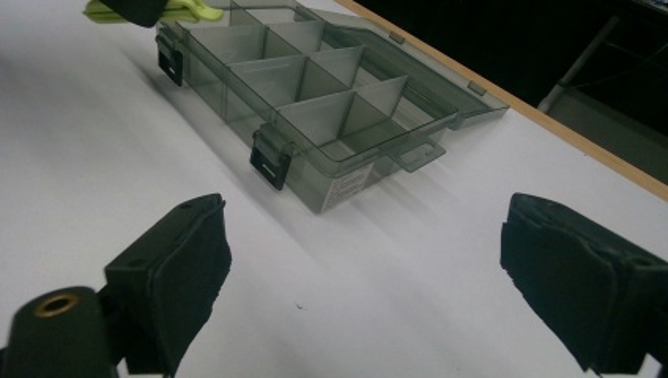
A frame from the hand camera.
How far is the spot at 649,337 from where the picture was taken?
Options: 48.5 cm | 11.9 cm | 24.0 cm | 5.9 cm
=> 5.9 cm
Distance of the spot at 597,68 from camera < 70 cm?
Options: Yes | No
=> No
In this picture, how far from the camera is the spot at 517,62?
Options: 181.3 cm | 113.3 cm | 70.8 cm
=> 181.3 cm
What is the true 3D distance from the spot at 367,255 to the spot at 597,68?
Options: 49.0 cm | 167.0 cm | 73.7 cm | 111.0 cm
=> 167.0 cm
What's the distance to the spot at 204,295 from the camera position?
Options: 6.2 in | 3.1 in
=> 3.1 in
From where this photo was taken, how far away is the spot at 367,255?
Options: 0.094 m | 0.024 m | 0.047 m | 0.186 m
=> 0.186 m
